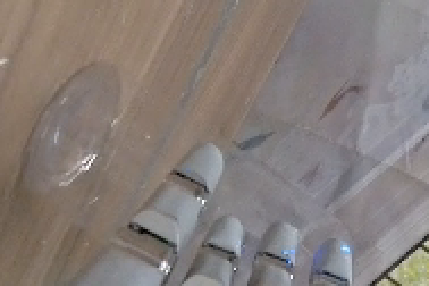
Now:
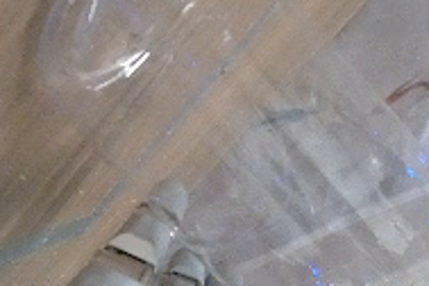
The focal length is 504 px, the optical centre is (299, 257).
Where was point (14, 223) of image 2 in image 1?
[44, 272]
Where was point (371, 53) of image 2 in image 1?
[303, 74]
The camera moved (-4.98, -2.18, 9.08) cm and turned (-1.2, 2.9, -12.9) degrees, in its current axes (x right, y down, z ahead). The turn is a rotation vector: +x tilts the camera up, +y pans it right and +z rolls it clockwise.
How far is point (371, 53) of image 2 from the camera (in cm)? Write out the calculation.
Same point in image 1: (303, 74)
Lens distortion: small, but non-square pixels can throw off triangulation
Depth ~ 50.3 cm
